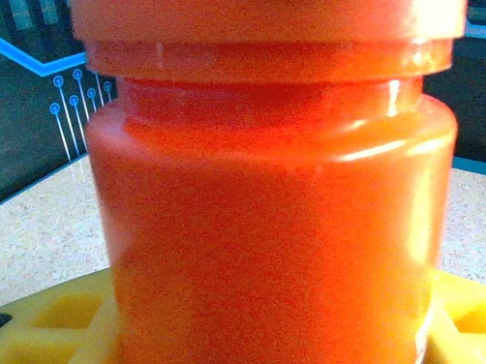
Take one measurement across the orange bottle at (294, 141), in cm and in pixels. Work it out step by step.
Physical size ≈ 4.9 cm
Endpoints: (89, 141), (453, 141)
Size in pixels = 453 - 89 = 364 px
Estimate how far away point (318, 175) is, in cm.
4.2
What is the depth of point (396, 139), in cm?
4.6
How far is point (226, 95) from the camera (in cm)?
4.4
